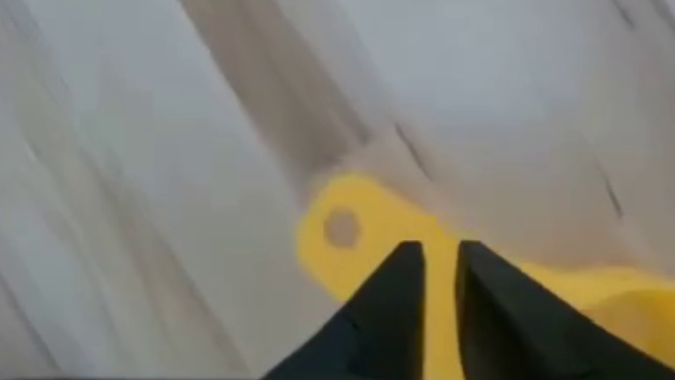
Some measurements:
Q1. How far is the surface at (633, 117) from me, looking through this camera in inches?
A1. Estimated at 6.7 in.

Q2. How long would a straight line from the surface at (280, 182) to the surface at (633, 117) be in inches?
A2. Roughly 4.4 in.

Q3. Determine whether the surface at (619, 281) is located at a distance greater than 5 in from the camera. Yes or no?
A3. yes

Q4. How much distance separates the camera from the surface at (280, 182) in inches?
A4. It's about 7.3 in away.

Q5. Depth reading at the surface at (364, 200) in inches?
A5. I'd say 7.2 in.

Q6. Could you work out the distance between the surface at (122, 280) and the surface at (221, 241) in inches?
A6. I'd say 1.4 in.

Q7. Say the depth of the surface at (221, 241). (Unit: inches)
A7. About 7.4 in from the camera.

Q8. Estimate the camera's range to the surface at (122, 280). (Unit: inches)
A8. 7.6 in.

